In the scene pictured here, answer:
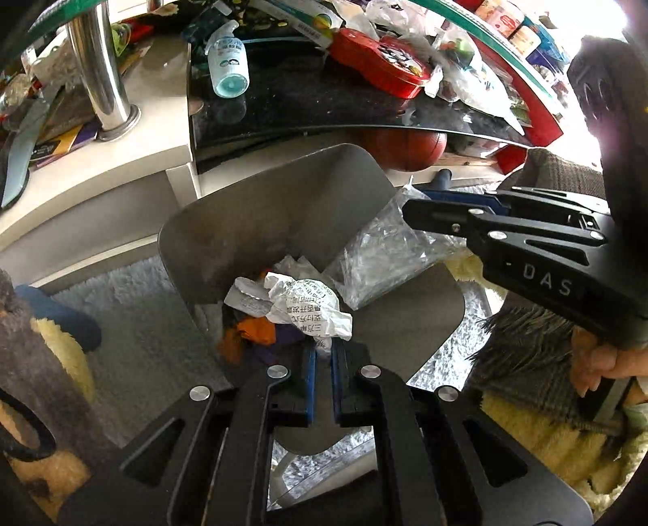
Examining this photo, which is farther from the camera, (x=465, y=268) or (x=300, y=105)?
(x=465, y=268)

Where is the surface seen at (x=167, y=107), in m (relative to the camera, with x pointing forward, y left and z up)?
(0.175, 0.155, 0.152)

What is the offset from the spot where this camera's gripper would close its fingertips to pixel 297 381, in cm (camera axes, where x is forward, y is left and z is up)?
(-5.2, 0.9, -0.7)

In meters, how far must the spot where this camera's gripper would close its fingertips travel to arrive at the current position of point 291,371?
0.05

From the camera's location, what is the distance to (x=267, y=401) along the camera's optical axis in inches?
2.53

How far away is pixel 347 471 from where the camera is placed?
0.18m

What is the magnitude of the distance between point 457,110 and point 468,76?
0.08m

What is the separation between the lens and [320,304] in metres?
0.11

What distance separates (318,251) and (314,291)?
233 millimetres

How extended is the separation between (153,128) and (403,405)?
264mm

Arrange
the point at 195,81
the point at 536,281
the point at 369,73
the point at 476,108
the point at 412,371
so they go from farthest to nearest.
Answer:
the point at 476,108
the point at 369,73
the point at 195,81
the point at 412,371
the point at 536,281

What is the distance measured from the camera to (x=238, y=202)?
186 millimetres

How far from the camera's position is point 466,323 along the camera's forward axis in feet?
1.58

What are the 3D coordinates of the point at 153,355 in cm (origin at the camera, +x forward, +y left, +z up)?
(28.8, 25.6, -14.2)

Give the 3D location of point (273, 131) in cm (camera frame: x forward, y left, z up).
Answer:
(21.1, 4.9, 12.2)

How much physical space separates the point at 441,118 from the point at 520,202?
0.30m

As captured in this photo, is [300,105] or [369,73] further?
[369,73]

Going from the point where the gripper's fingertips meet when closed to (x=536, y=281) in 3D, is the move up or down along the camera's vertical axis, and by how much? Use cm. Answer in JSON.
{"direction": "up", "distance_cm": 2.9}

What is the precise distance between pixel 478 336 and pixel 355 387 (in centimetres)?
55.2

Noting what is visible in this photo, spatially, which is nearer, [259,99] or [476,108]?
[259,99]

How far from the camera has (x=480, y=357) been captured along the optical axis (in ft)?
0.76

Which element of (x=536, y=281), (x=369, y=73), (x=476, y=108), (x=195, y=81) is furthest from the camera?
(x=476, y=108)

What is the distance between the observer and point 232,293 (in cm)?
30.7

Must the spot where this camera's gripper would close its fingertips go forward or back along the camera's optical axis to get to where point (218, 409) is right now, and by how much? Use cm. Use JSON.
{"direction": "back", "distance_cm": 6.7}

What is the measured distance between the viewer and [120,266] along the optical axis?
0.30 meters

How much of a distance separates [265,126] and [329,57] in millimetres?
197

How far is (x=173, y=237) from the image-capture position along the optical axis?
0.14m
